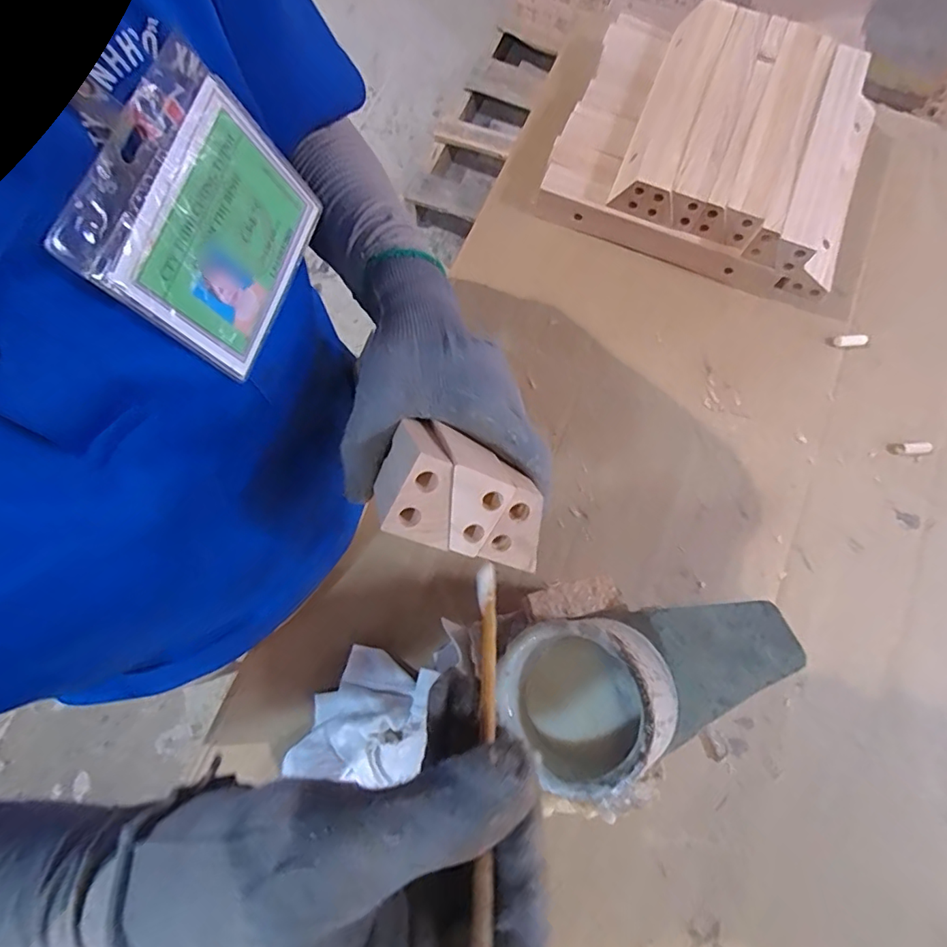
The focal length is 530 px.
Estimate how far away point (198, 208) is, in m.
0.211
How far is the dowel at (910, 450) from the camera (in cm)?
50.6
